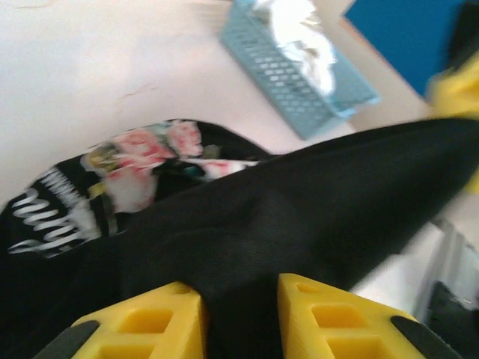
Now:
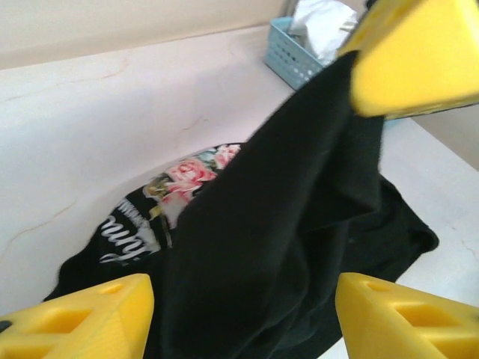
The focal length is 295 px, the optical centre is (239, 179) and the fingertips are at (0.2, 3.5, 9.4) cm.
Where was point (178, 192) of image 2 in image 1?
[132, 168]
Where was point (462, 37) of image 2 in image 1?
out of view
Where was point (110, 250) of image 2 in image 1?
[26, 235]
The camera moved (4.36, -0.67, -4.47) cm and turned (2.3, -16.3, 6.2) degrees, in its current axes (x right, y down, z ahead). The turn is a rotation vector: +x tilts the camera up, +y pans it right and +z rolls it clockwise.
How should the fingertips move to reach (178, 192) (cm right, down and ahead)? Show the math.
Match in image 1: (132, 168)
Lens distortion: small
With the camera's turn undone = (132, 168) rotated by (-2.3, 16.3, -6.2) degrees = (220, 187)
Disparity in x = 220 − 178 = 42 px
Pixels from centre = 220 − 239 = -19 px
Depth = (focal length × move right − pixels from centre × move ahead) ÷ disparity = (295 × 4.36 − (-19) × (-4.47)) ÷ 42 = (1286.2 − 84.93) ÷ 42 = 1201.27 ÷ 42 = 28.6 cm
Right of the camera = (x − centre x) × depth ÷ focal length = (178 − 239) × 28.6 ÷ 295 = -5.9 cm
Down from the camera = (y − centre y) × depth ÷ focal length = (192 − 179) × 28.6 ÷ 295 = 1.3 cm
From the fingertips = (right, down, depth) − fingertips = (-5.9, 1.3, 28.6) − (0.2, 3.5, 9.4) = (-6.1, -2.2, 19.2) cm
Is that point where the fingertips would close? no
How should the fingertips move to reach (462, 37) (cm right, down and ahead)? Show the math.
Match in image 1: out of view, so can't triangulate
Depth by eye ≈ 7.6 cm
Right of the camera = (x − centre x) × depth ÷ focal length = (462 − 239) × 7.6 ÷ 295 = 5.7 cm
Down from the camera = (y − centre y) × depth ÷ focal length = (37 − 179) × 7.6 ÷ 295 = -3.7 cm
From the fingertips = (right, down, depth) − fingertips = (5.7, -3.7, 7.6) − (0.2, 3.5, 9.4) = (5.5, -7.2, -1.8) cm
Is that point where the fingertips would close? no
